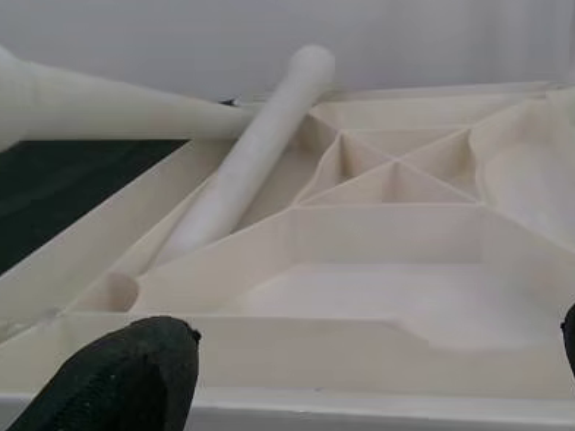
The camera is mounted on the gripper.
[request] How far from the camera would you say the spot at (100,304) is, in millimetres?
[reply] Roughly 263 millimetres.
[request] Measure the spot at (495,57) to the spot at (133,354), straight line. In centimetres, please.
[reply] Roughly 72.0 centimetres.
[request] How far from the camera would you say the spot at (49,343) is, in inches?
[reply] Roughly 8.1 inches.
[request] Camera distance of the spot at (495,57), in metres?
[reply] Roughly 0.714 metres.
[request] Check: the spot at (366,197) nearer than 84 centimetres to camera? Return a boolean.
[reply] True
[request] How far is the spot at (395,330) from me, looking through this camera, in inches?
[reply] Roughly 6.4 inches.
